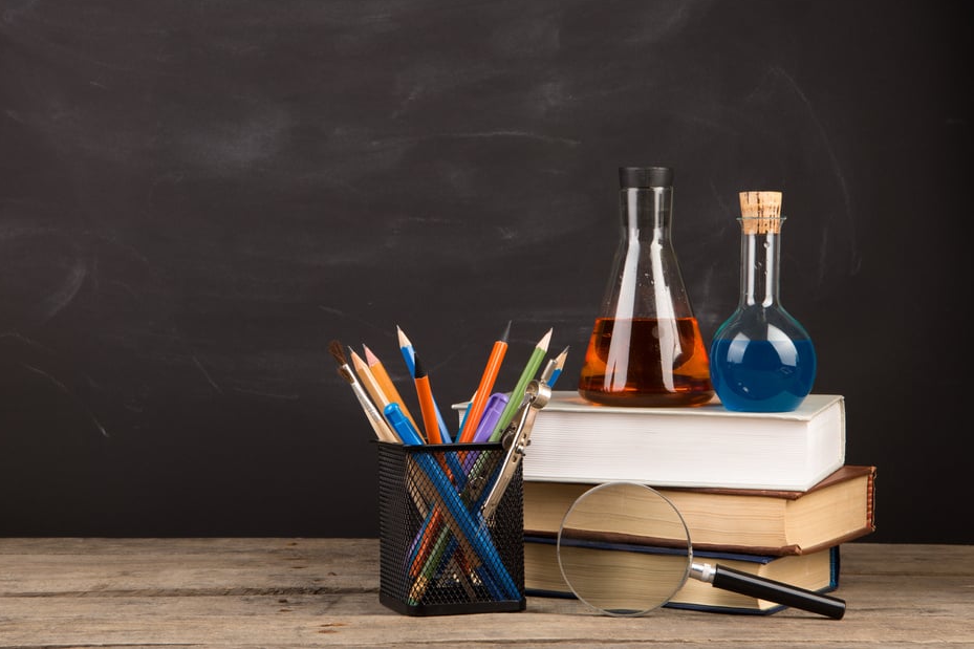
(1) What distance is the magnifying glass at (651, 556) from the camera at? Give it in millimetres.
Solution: 1052mm from the camera.
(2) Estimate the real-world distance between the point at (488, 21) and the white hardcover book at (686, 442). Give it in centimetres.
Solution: Approximately 44.6cm.
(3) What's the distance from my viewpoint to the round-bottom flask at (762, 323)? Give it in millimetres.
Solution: That's 1101mm.
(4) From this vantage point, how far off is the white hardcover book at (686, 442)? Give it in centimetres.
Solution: It's about 107.5cm away.
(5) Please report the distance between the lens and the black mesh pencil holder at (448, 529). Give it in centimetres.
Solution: 105.3cm from the camera.
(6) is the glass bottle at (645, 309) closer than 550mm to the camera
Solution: No
